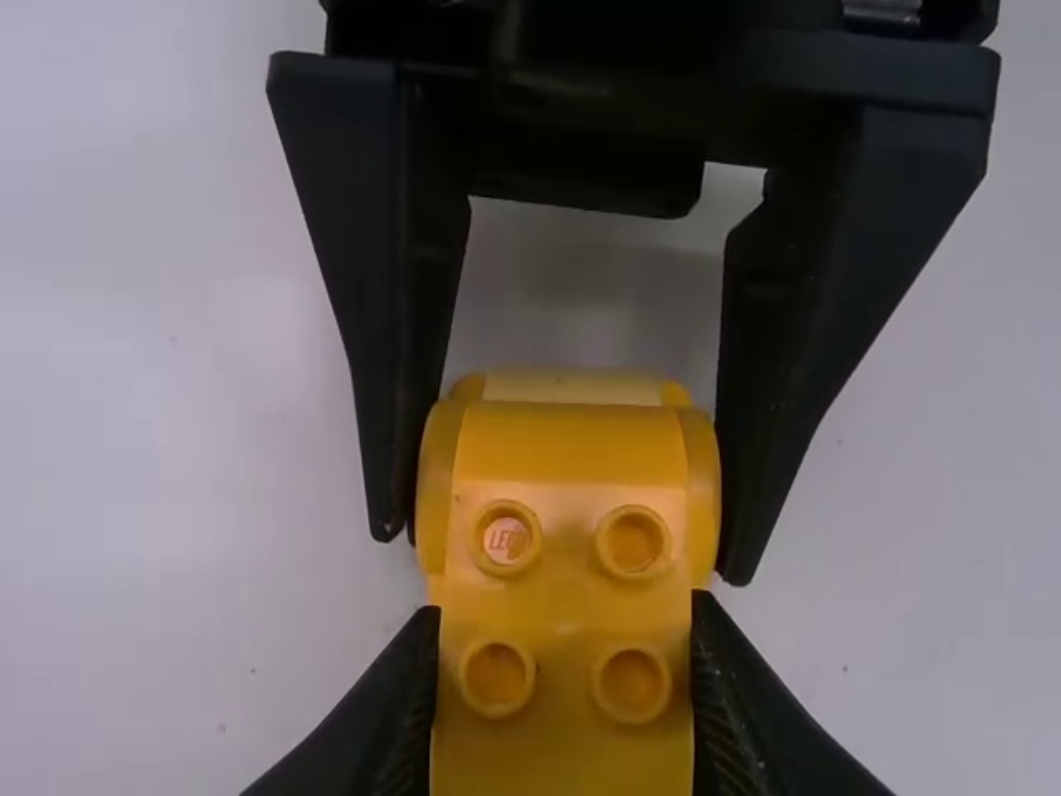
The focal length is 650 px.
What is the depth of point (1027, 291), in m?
0.163
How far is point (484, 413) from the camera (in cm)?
9.7
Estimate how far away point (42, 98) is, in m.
0.184
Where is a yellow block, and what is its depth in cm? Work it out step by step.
Location: (569, 496)
Opposite edges: (428, 584), (703, 584)
Size in pixels = 703 − 428 = 275 px
True size ≈ 3.8 cm
Distance from the camera = focal length × true size ÷ size in pixels = 650 × 3.8 ÷ 275 = 9.0 cm
